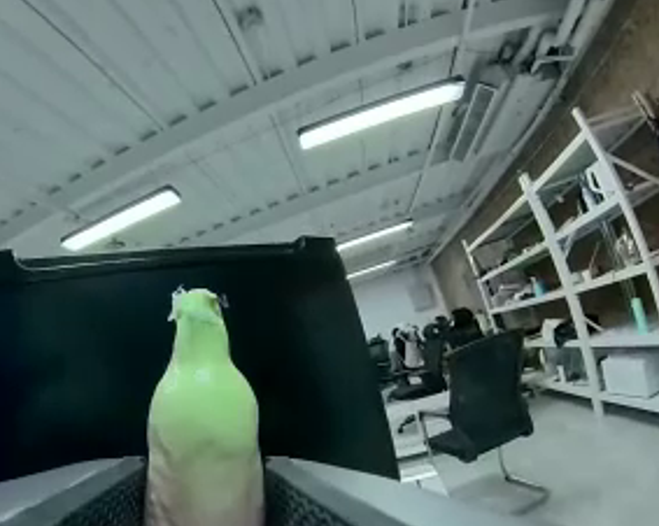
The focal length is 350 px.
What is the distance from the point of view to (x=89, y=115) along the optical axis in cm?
180.0

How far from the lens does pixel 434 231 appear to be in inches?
211.10

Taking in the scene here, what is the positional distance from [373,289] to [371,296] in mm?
111

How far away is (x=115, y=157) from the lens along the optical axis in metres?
2.242

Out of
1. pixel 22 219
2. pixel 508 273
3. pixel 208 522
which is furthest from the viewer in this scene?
pixel 508 273

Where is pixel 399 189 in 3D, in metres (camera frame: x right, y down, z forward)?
(0.911, -0.934, 4.693)

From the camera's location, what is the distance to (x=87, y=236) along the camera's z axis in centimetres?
242.1

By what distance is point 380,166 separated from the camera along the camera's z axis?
4.090m

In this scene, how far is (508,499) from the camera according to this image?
1914mm

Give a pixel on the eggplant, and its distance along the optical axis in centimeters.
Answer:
(203, 501), 7.2 centimeters

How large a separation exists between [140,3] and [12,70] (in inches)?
31.09

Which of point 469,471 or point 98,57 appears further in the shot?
point 469,471

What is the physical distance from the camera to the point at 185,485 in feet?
0.234

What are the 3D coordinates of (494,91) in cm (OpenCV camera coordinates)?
(137.3, -133.9, 276.1)

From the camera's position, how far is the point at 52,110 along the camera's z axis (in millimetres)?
1609

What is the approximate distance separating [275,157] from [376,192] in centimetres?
167.1

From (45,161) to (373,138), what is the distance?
2891 millimetres

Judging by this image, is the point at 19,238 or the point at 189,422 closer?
the point at 189,422
